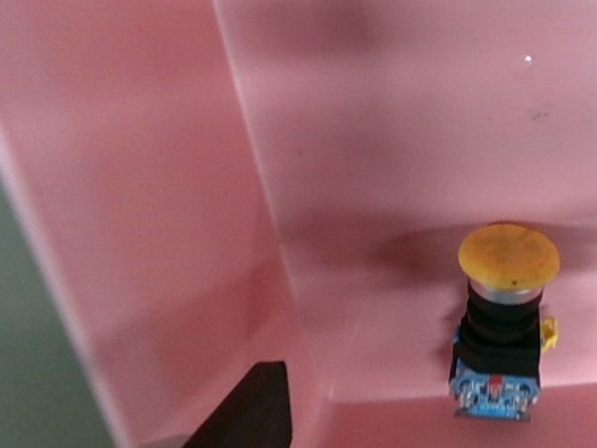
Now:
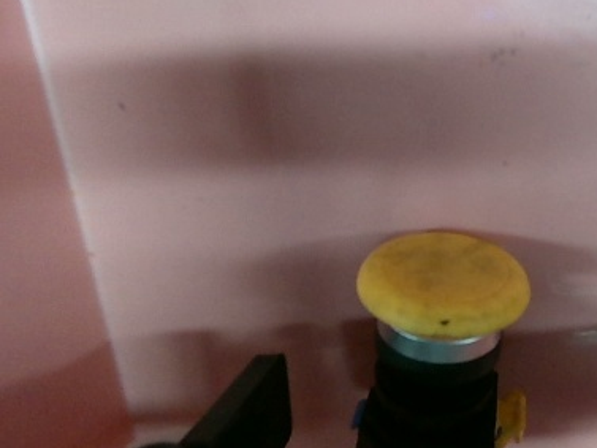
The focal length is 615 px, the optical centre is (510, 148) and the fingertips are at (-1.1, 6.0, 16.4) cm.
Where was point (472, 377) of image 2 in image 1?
[526, 312]
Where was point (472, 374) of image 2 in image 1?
[526, 310]
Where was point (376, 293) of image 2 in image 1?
[472, 267]
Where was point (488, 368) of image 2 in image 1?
[535, 306]
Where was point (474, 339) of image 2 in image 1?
[528, 290]
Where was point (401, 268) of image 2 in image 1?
[484, 250]
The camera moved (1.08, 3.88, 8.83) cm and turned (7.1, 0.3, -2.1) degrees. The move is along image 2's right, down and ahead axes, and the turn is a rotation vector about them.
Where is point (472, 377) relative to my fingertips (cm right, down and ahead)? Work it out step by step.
Same point in image 1: (526, 312)
Lens distortion: small
With the camera's turn undone = (526, 312) rotated by (-7.1, -0.3, 2.1) degrees = (516, 397)
Parallax in x = 516 - 472 = 44 px
Pixels from centre = 516 - 510 = 6 px
Depth = (focal length × move right - pixels from centre × move ahead) / parallax = (615 × 1.08 - 6 × 8.83) / 44 = (664.2 - 52.98) / 44 = 611.22 / 44 = 13.9 cm
Right of the camera = (x - centre x) × depth / focal length = (472 - 510) × 13.9 / 615 = -0.9 cm
Down from the camera = (y - centre y) × depth / focal length = (377 - 148) × 13.9 / 615 = 5.2 cm
From the fingertips = (right, down, depth) - fingertips = (-0.9, 5.2, 13.9) - (-1.1, 6.0, 16.4) = (0.2, -0.8, -2.5) cm
Is that point where the fingertips would close? maybe
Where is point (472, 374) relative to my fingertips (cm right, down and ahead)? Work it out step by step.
Same point in image 1: (526, 310)
Lens distortion: small
With the camera's turn undone = (526, 310) rotated by (-7.1, -0.3, 2.1) degrees = (516, 395)
Parallax in x = 516 - 472 = 44 px
Pixels from centre = 516 - 510 = 6 px
Depth = (focal length × move right - pixels from centre × move ahead) / parallax = (615 × 1.08 - 6 × 8.83) / 44 = (664.2 - 52.98) / 44 = 611.22 / 44 = 13.9 cm
Right of the camera = (x - centre x) × depth / focal length = (472 - 510) × 13.9 / 615 = -0.9 cm
Down from the camera = (y - centre y) × depth / focal length = (374 - 148) × 13.9 / 615 = 5.1 cm
From the fingertips = (right, down, depth) - fingertips = (-0.9, 5.1, 13.9) - (-1.1, 6.0, 16.4) = (0.2, -0.9, -2.5) cm
Is that point where the fingertips would close? maybe
